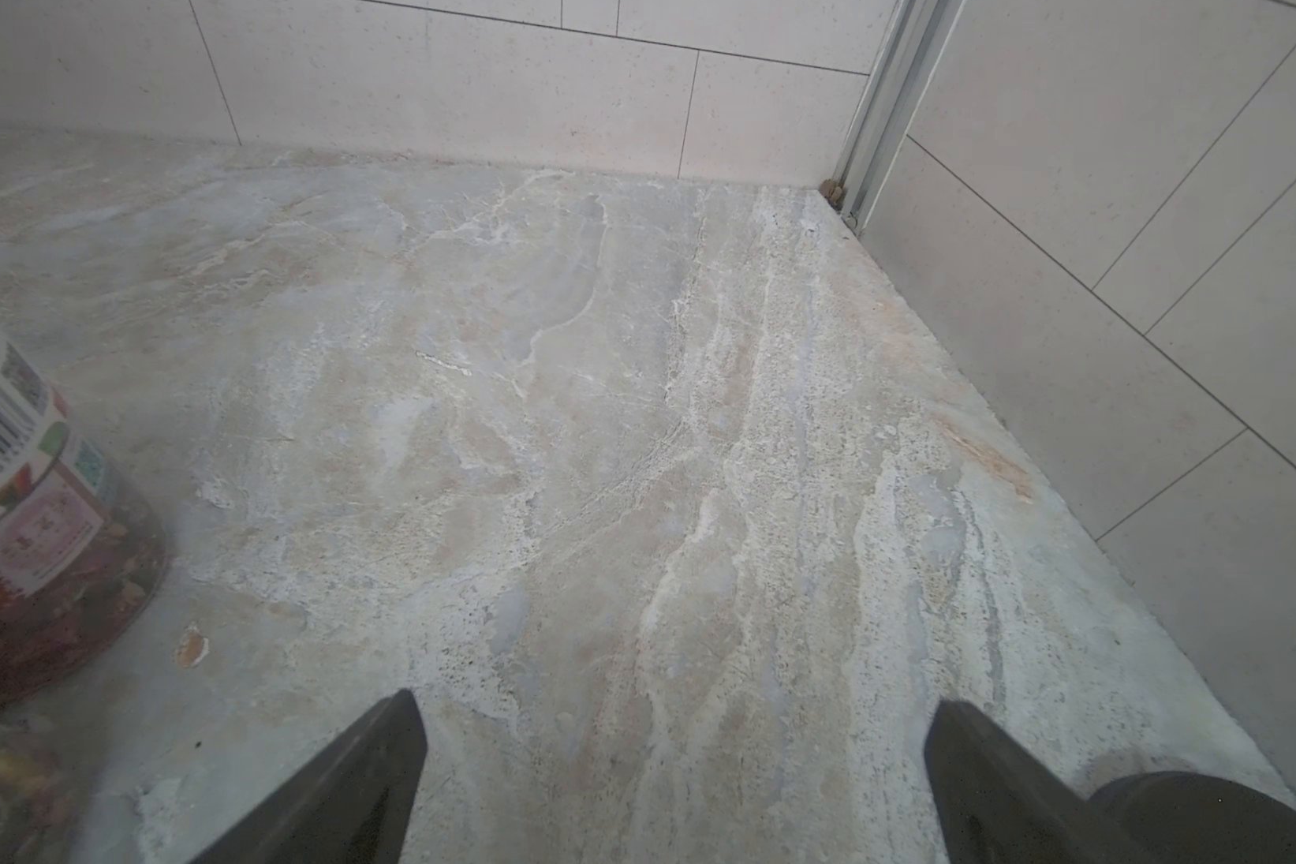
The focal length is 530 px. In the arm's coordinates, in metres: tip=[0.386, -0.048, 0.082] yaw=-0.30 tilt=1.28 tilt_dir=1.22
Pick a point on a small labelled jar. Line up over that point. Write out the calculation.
Small labelled jar: pixel (50, 532)
Spot straight below the gripper: (635, 821)
Error right in the image ≈ -0.146 m
Error up in the image ≈ 0.040 m
Image right, in the arm's axes = (cos(yaw), sin(yaw)) = (cos(-0.30), sin(-0.30)) = (0.955, -0.296)
Image up, in the arm's axes = (-sin(yaw), cos(yaw)) = (0.296, 0.955)
Move = error right · image right + error up · image up = -0.146 · (0.955, -0.296) + 0.040 · (0.296, 0.955) = (-0.128, 0.081) m
Goal = tip + move = (0.386, -0.048) + (-0.128, 0.081) = (0.258, 0.033) m
Length of the move = √((-0.128)² + 0.081²) = 0.151 m
Already lined up (within 0.02 m)? 0.151 ≥ 0.02, so no
